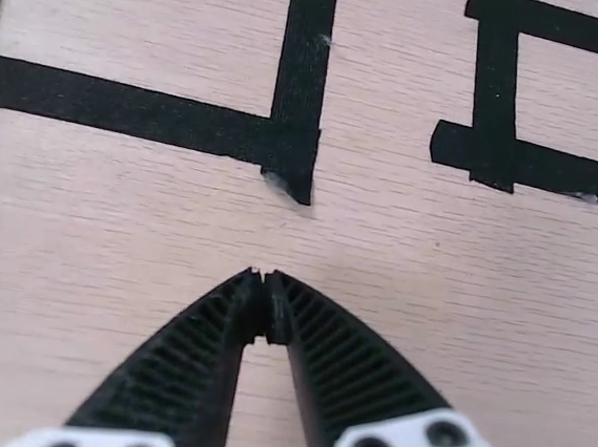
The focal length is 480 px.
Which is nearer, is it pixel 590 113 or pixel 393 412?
pixel 393 412

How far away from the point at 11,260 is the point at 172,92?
0.251 feet

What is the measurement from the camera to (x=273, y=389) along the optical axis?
0.154 m

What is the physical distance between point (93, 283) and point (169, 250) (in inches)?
1.00

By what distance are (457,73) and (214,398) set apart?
0.524 feet

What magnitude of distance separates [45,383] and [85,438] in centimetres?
7.9

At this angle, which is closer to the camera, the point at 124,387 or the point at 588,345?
the point at 124,387

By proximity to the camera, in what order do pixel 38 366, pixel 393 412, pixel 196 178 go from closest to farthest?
pixel 393 412 < pixel 38 366 < pixel 196 178

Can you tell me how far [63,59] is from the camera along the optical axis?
16.7 centimetres

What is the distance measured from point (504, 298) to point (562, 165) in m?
0.061

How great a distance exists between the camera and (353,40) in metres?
0.189

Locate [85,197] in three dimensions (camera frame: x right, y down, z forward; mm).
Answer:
(-70, -8, 157)

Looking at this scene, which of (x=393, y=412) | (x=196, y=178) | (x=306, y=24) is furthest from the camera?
(x=306, y=24)

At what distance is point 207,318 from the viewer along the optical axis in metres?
0.111

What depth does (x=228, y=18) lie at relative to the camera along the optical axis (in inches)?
7.15

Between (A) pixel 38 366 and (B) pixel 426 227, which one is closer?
(A) pixel 38 366

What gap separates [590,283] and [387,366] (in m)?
0.127

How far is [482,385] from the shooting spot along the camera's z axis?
0.545 feet

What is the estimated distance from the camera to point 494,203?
0.183 m

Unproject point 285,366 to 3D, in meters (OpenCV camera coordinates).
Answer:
(-0.004, 0.047, 0.156)

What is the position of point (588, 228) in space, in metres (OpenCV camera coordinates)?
(0.112, 0.002, 0.187)

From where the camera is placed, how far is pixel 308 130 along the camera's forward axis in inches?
6.94

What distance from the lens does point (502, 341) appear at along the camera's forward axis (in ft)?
0.560
